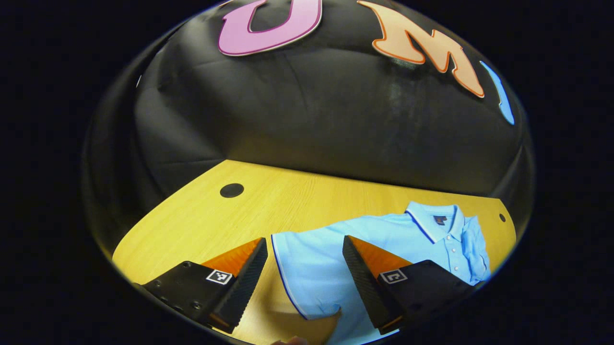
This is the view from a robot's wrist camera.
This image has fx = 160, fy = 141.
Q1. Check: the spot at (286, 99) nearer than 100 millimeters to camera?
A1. no

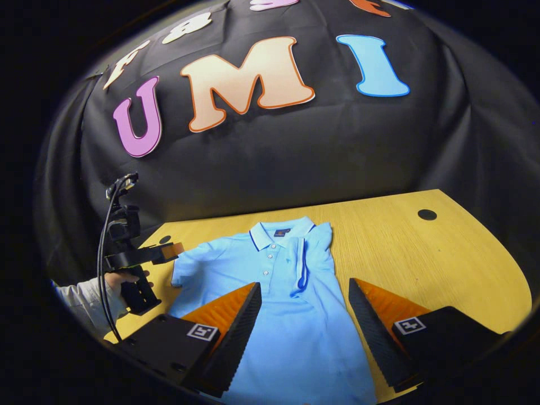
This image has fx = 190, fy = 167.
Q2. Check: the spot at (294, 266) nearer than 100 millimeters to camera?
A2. no

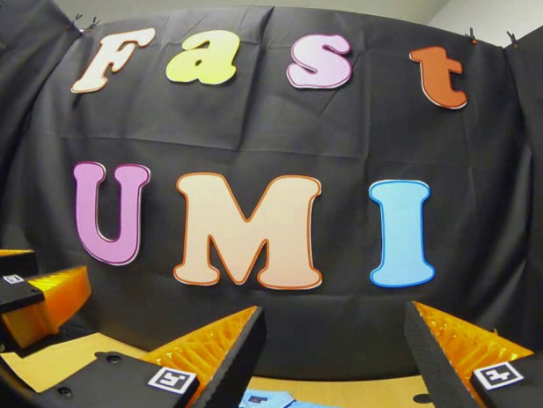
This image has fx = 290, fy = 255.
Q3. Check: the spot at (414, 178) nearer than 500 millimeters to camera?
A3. no

